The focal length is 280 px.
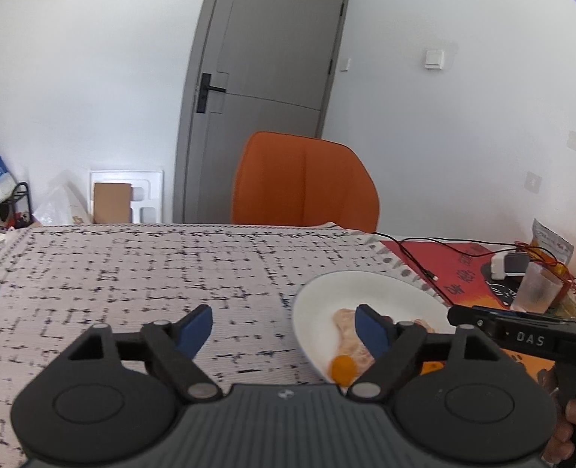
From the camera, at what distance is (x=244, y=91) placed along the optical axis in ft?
4.70

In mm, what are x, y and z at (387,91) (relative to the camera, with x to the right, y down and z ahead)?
(471, -677, 1143)

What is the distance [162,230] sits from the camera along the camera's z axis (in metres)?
0.42

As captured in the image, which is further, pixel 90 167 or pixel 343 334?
pixel 90 167

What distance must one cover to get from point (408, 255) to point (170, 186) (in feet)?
4.61

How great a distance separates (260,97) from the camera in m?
1.48

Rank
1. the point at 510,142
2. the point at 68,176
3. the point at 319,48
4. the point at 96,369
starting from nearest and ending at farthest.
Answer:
the point at 96,369
the point at 510,142
the point at 68,176
the point at 319,48

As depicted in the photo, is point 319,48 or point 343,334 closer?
point 343,334

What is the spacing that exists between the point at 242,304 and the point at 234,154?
1.41m

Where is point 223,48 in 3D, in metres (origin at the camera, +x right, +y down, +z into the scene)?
(-0.355, -1.032, 1.273)

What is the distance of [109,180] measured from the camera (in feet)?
4.40

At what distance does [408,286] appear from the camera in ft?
1.07

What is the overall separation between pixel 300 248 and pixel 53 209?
1440mm

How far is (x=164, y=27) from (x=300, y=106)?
0.96 m

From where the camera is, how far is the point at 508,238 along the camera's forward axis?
26.11 inches

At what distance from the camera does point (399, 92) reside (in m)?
1.07

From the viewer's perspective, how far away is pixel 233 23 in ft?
3.99

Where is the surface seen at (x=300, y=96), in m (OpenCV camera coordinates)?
(0.079, -0.837, 1.558)

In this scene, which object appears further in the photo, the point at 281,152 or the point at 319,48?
the point at 319,48

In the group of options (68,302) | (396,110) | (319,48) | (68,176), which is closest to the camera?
(68,302)

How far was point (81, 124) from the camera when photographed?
3.821ft

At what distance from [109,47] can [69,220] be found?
0.97 m
